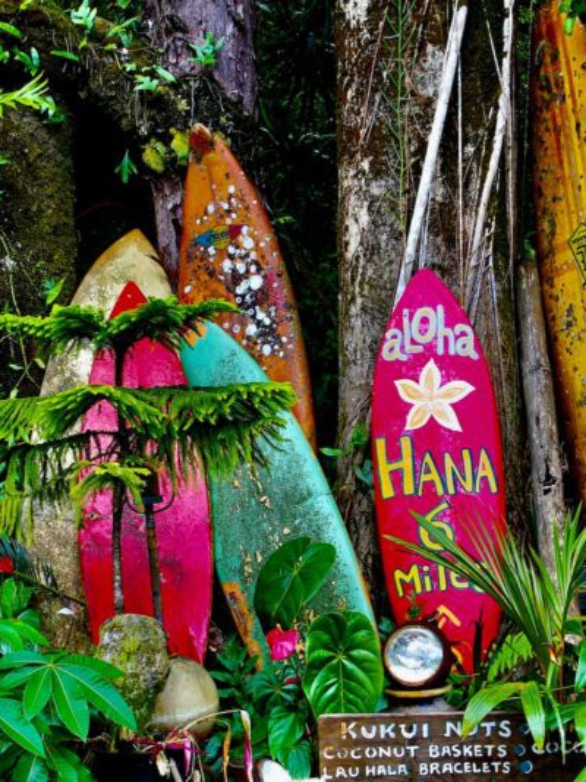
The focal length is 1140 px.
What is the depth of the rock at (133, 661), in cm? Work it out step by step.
Opposite edges: (102, 624), (152, 712)
True span ≈ 23.1 cm
Span in the image = √((152 - 102)² + (712 - 624)²) = 101 px
Depth = focal length · true span / span in the image = 1140 · 23.1 / 101 = 260.7 cm
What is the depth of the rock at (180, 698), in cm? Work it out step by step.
Opposite edges: (189, 658), (168, 733)
True span ≈ 18.4 cm
Span in the image = √((189 - 168)² + (733 - 658)²) = 78 px
Depth = focal length · true span / span in the image = 1140 · 18.4 / 78 = 268.9 cm
